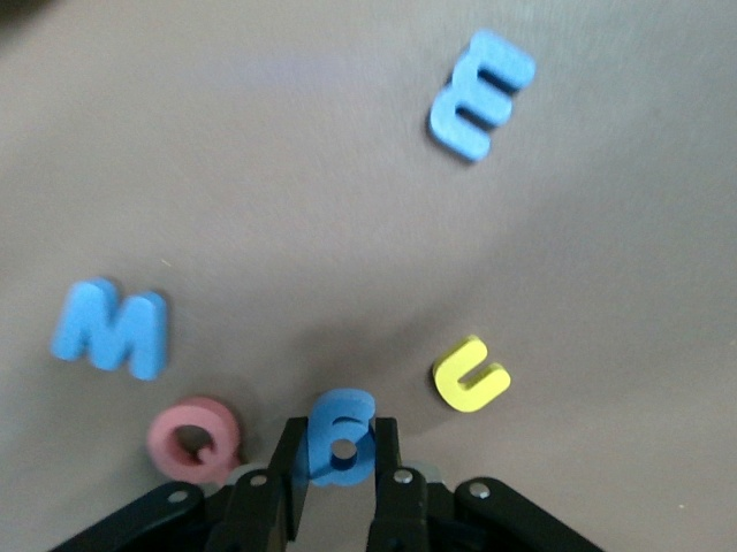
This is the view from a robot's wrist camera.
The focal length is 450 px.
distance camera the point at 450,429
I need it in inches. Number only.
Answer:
6.9
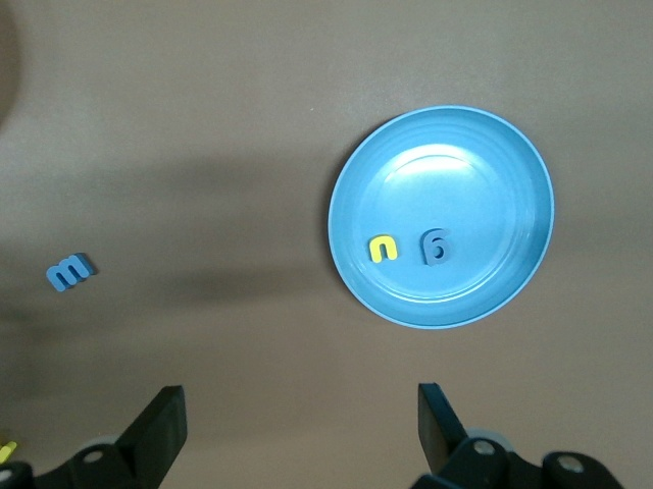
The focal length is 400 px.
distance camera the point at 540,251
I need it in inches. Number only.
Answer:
13.8
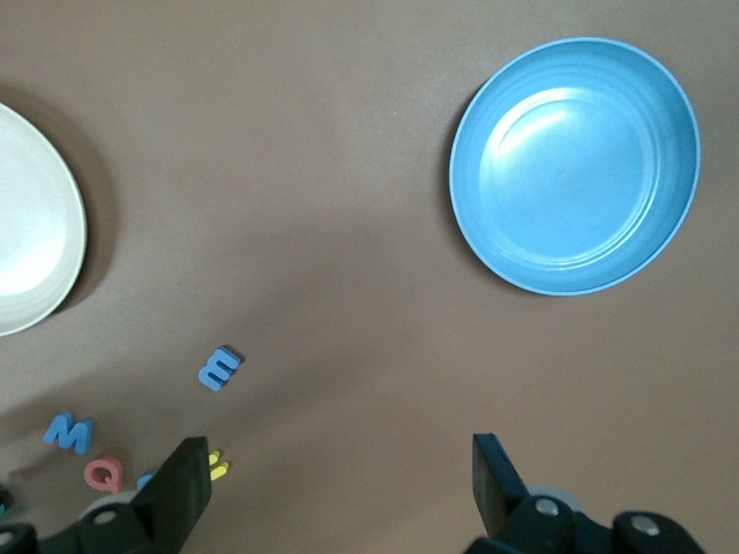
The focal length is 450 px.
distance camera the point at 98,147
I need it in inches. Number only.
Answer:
14.4
